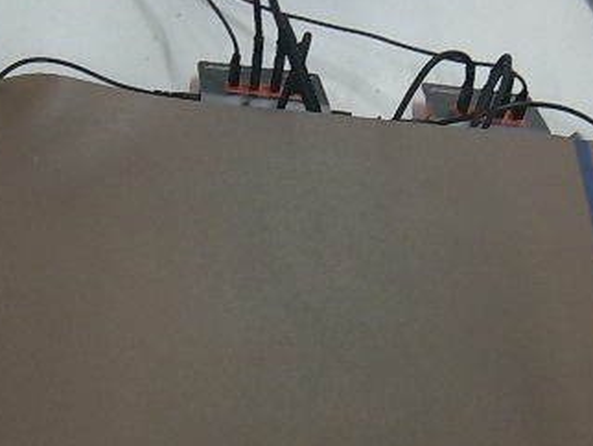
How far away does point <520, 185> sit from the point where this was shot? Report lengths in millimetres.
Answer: I'd estimate 530 mm.
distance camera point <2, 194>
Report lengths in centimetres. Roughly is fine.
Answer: 45 cm from the camera.
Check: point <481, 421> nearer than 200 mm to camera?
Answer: no
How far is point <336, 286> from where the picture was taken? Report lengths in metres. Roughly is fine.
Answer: That's 0.46 m.
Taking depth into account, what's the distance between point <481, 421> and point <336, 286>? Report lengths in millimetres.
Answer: Best guess: 104 mm.
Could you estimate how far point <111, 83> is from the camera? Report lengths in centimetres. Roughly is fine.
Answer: Estimated at 63 cm.
